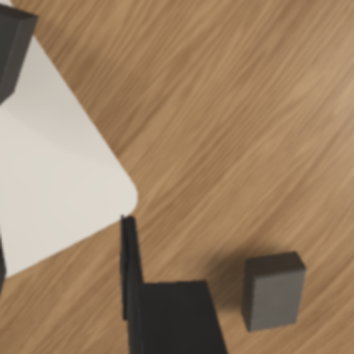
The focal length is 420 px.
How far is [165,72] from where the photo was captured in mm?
238

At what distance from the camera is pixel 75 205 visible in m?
0.263

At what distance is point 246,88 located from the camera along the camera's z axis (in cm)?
24.9

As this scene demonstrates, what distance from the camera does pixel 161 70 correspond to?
0.237m

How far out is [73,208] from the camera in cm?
26.4
